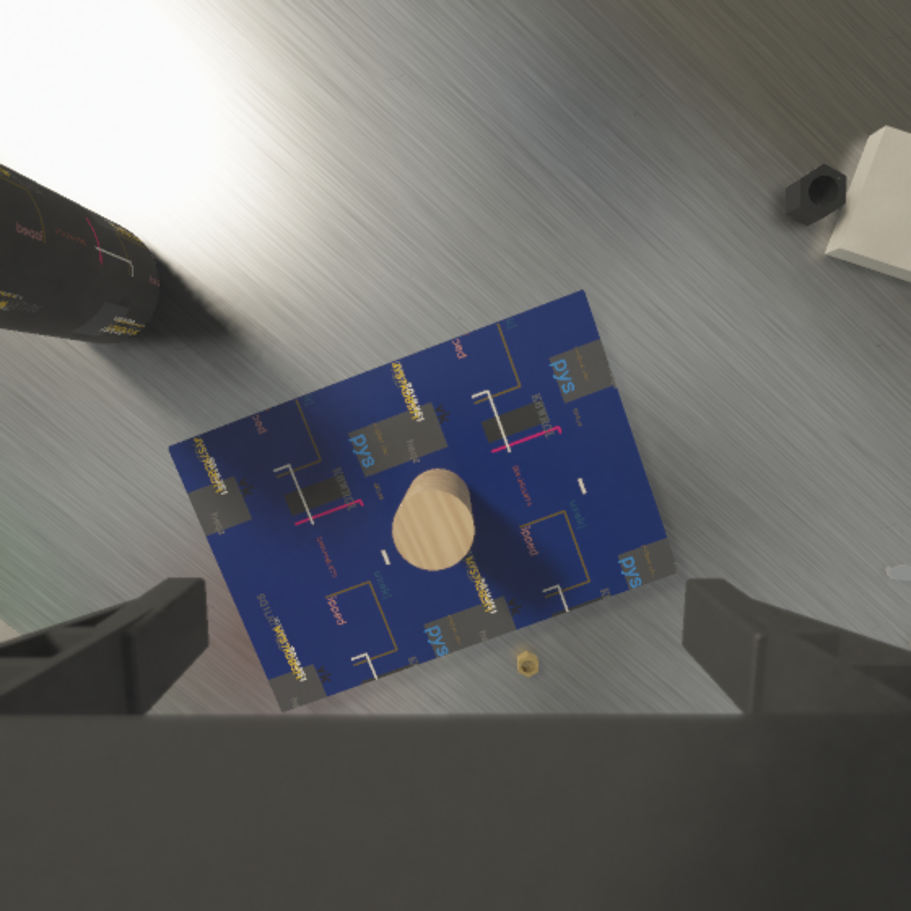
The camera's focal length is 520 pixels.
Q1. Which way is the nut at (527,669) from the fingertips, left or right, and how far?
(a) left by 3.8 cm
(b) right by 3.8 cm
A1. b

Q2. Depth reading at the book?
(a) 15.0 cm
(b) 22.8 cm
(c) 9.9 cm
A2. b

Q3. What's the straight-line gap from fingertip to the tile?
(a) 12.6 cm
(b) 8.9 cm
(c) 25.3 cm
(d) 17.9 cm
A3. c

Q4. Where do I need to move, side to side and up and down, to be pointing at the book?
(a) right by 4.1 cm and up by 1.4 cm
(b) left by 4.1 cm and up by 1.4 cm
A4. b

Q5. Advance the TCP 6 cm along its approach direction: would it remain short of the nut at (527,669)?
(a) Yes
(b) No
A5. a

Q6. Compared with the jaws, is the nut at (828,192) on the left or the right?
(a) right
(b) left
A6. a

